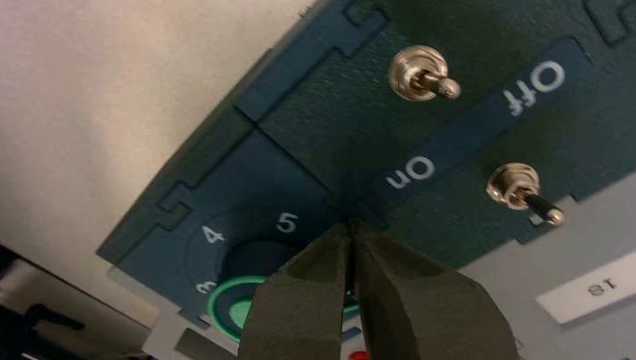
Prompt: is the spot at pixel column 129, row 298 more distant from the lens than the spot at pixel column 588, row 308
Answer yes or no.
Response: yes

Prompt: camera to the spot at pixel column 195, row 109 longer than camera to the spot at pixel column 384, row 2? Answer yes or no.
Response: yes

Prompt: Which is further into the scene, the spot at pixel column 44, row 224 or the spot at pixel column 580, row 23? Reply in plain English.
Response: The spot at pixel column 44, row 224 lies farther out.

